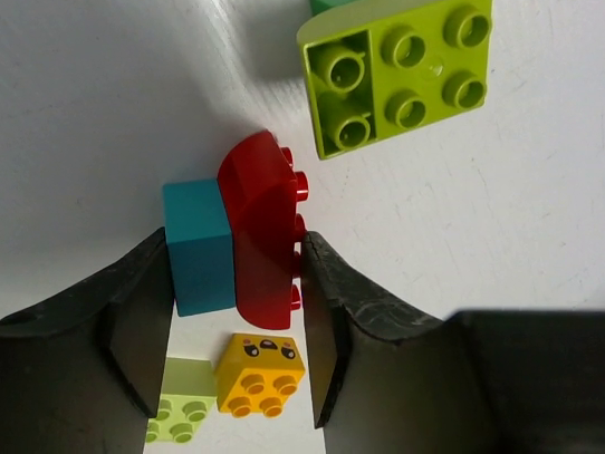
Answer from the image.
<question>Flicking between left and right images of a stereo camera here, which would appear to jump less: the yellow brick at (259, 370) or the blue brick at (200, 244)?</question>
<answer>The yellow brick</answer>
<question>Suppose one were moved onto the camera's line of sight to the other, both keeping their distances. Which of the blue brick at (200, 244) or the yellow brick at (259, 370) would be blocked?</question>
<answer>The yellow brick</answer>
